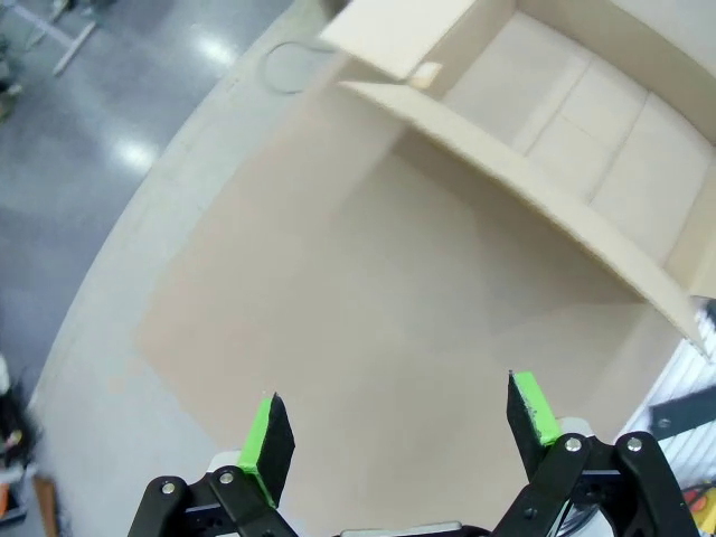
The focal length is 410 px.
Q: Does this frame include the box? Return a boolean.
A: true
